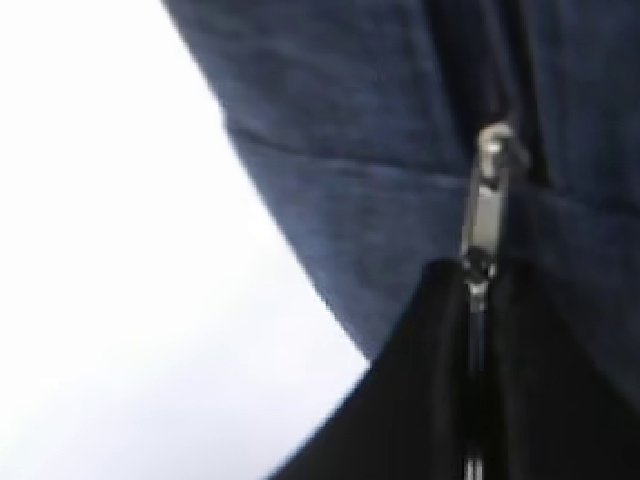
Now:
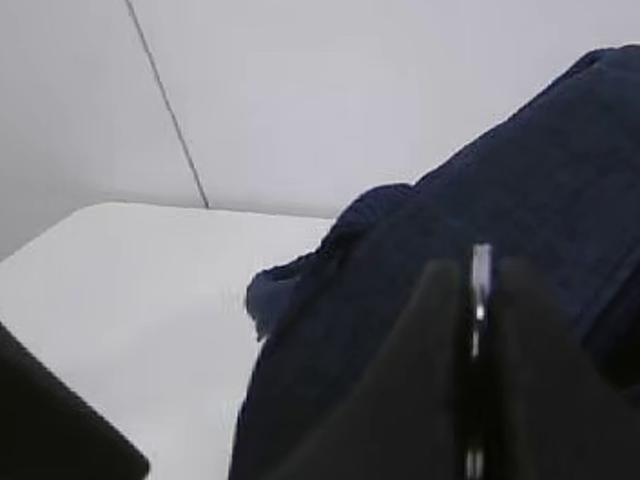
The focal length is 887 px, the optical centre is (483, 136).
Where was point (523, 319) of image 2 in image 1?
on the gripper
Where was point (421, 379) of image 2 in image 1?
on the gripper
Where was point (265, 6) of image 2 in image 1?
out of view
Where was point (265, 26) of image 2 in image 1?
out of view
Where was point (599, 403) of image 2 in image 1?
on the gripper
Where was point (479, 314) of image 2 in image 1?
on the gripper
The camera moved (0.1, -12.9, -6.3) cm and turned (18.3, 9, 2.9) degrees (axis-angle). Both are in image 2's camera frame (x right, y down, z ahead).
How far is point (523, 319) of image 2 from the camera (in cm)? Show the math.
Match in image 1: it moves with the camera, so can't triangulate
Depth by eye ≈ 9.9 cm
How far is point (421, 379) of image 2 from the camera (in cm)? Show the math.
Match in image 1: it moves with the camera, so can't triangulate
Depth by eye ≈ 8.7 cm
